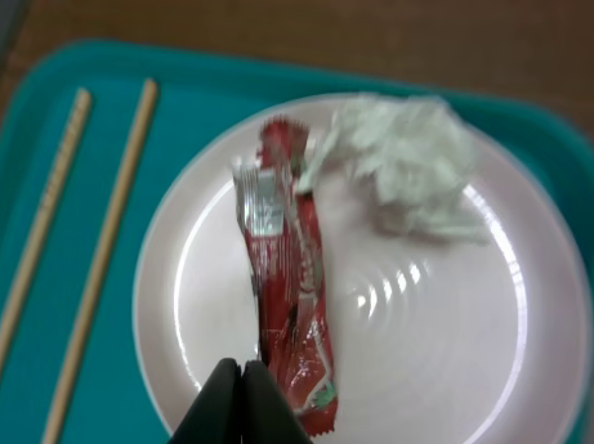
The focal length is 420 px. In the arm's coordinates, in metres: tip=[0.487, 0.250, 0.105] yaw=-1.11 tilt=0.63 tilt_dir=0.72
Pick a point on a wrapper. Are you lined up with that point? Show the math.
Wrapper: pixel (299, 304)
Where the gripper would land if lowered straight down: (277, 347)
Offset right in the image ~ 0.010 m
Offset up in the image ~ 0.018 m
Image right, in the arm's axes = (cos(yaw), sin(yaw)) = (cos(-1.11), sin(-1.11)) = (0.445, -0.896)
Image up, in the arm's axes = (-sin(yaw), cos(yaw)) = (0.896, 0.445)
Move = offset right * image right + offset up * image up = 0.010 * (0.445, -0.896) + 0.018 * (0.896, 0.445) = (0.021, -0.001) m
New position = tip + move = (0.487, 0.250) + (0.021, -0.001) = (0.508, 0.249) m
Distance to move = sqrt(0.021**2 + (-0.001)**2) = 0.021 m
Lined up (within 0.02 m)? 0.021 >= 0.02, so no
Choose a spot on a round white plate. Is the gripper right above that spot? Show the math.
Round white plate: pixel (459, 317)
Where the gripper would land if lowered straight down: (277, 347)
Offset right in the image ~ 0.077 m
Offset up in the image ~ 0.013 m
Image right, in the arm's axes = (cos(yaw), sin(yaw)) = (cos(-1.11), sin(-1.11)) = (0.445, -0.896)
Image up, in the arm's axes = (-sin(yaw), cos(yaw)) = (0.896, 0.445)
Move = offset right * image right + offset up * image up = 0.077 * (0.445, -0.896) + 0.013 * (0.896, 0.445) = (0.046, -0.063) m
New position = tip + move = (0.487, 0.250) + (0.046, -0.063) = (0.533, 0.187) m
Distance to move = sqrt(0.046**2 + (-0.063)**2) = 0.078 m
Lined up (within 0.02 m)? 0.078 >= 0.02, so no
